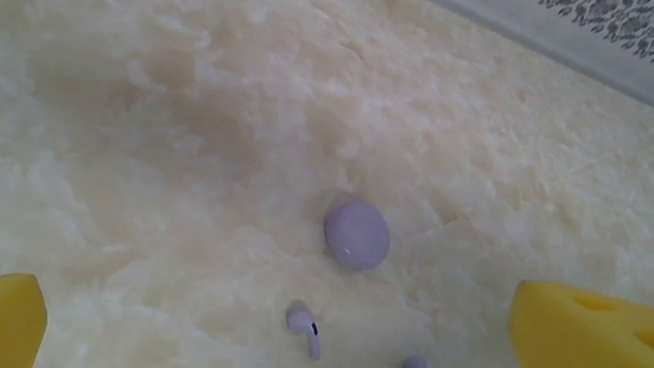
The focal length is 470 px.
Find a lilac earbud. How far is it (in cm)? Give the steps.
Position in the image: (300, 322)
Opposite edges: (290, 307), (320, 345)
Apparent span = √((320 - 290)² + (345 - 307)²) = 48 px
Actual span ≈ 3.0 cm
Distance from the camera = focal length · actual span / apparent span = 470 · 3.0 / 48 = 29.4 cm
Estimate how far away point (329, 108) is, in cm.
39.4
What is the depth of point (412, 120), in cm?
43.2
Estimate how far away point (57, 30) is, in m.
0.319
